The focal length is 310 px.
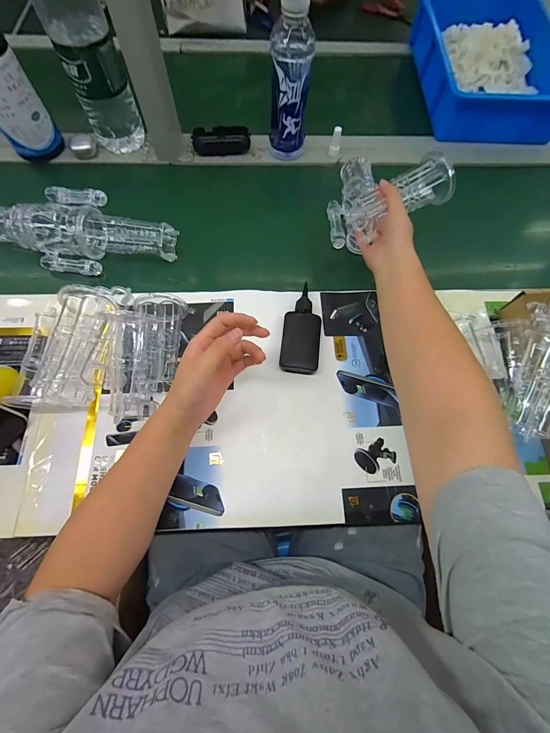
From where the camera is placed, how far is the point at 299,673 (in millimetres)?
230

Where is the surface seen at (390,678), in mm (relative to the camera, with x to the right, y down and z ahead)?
(79, 214, 211)

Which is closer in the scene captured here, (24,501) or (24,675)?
(24,675)

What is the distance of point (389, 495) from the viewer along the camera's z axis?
0.401 meters

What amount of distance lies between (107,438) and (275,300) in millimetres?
307

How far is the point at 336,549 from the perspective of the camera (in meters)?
0.503

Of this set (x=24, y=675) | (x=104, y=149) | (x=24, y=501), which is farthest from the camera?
(x=104, y=149)

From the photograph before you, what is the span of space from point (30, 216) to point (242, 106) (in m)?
0.528

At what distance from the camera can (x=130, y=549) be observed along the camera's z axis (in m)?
0.325

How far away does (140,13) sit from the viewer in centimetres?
41.9

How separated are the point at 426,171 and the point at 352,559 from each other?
59.6cm

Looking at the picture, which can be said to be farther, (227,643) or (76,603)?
(76,603)

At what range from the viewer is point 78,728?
0.199 metres

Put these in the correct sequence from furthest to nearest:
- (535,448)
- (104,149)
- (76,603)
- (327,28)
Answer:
(327,28)
(104,149)
(535,448)
(76,603)

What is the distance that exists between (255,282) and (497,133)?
0.585m

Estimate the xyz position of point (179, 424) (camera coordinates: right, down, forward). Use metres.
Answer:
(-0.101, 0.061, 0.326)

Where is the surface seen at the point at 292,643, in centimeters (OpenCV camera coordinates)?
(1.4, 22.6, 25.2)

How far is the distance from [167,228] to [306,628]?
54.1cm

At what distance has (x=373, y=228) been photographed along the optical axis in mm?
456

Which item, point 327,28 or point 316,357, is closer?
point 316,357

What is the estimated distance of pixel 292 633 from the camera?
25.9 centimetres

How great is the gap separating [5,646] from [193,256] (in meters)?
0.705

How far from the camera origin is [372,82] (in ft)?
2.437
